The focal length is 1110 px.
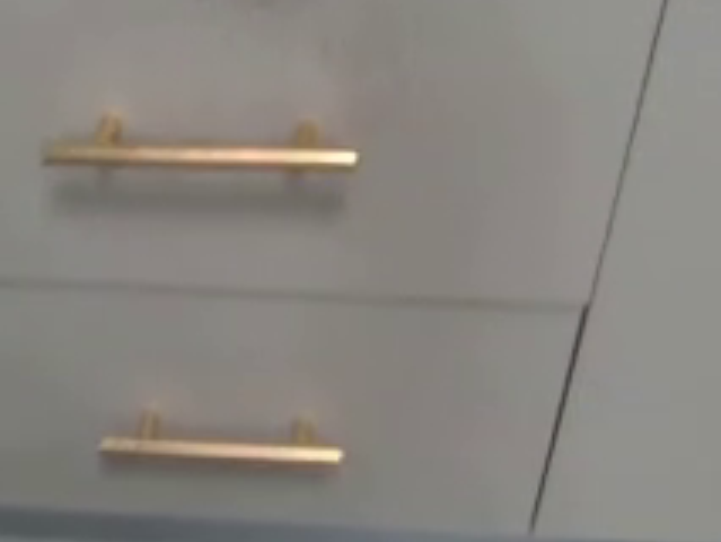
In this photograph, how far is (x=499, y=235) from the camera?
61.6cm

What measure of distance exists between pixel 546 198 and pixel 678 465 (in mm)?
268

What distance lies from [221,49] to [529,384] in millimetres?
302

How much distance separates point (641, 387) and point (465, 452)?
0.417 ft

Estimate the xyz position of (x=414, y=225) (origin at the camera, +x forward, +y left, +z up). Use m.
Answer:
(0.612, -0.028, 0.025)

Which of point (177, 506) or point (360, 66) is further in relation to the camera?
point (177, 506)

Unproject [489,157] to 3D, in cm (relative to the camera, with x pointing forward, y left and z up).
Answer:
(57.9, -6.5, 5.8)

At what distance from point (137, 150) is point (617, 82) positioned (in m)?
0.238

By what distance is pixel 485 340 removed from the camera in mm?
677

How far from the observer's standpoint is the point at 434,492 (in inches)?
31.29

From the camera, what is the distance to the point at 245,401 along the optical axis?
717 mm

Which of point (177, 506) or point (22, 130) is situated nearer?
point (22, 130)

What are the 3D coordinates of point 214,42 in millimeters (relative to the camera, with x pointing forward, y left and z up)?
(530, 70, 109)

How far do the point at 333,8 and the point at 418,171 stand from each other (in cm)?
10.6

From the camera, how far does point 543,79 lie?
54.7 centimetres

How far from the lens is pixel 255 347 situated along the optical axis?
26.80 inches

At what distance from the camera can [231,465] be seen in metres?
0.776

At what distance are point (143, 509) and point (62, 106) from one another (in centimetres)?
36.1

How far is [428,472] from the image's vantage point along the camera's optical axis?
777 millimetres

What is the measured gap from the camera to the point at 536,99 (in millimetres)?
555
